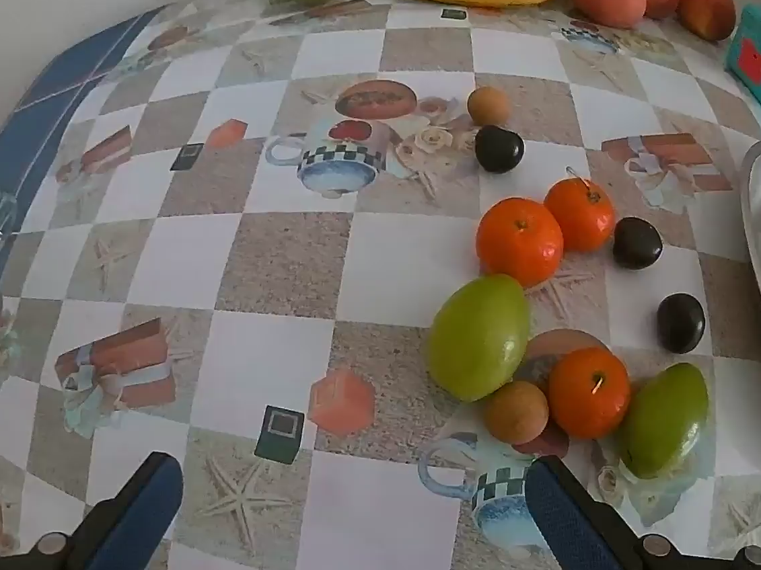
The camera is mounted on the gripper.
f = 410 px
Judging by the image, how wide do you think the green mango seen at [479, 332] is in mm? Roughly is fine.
38

